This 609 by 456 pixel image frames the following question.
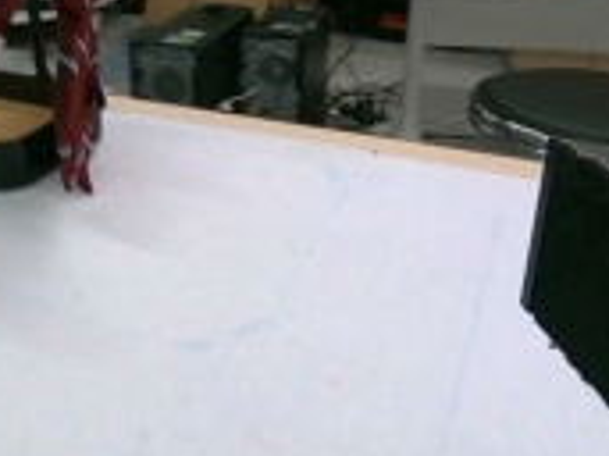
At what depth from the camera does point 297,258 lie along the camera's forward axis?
0.342 m

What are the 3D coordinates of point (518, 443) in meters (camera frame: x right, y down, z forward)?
(0.062, 0.065, 0.261)

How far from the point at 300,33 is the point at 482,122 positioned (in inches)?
28.83

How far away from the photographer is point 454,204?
390mm

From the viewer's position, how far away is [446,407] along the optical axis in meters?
0.271

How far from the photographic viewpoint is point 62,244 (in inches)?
13.41

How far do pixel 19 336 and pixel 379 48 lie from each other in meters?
2.761

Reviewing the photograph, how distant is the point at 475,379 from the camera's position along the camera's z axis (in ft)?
0.933

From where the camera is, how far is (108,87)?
2.417 m

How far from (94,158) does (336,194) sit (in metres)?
0.136

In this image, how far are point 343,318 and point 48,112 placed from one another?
24.6 cm

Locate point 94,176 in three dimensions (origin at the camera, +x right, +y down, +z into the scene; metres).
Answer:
(-0.112, -0.027, 0.403)

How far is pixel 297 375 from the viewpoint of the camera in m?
0.277

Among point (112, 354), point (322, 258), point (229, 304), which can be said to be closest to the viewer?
point (112, 354)

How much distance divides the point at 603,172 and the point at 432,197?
0.302 meters

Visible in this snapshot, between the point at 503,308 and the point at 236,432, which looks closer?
the point at 236,432

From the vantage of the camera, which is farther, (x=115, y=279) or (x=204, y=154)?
(x=204, y=154)

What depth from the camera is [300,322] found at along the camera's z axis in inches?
11.93

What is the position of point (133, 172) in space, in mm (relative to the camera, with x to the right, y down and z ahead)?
(-92, -29, 408)

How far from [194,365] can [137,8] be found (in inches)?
129.41

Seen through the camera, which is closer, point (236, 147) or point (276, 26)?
point (236, 147)

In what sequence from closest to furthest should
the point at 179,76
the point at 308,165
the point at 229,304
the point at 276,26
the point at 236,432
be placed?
the point at 236,432 → the point at 229,304 → the point at 308,165 → the point at 179,76 → the point at 276,26

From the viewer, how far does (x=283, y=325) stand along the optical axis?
30.1 centimetres
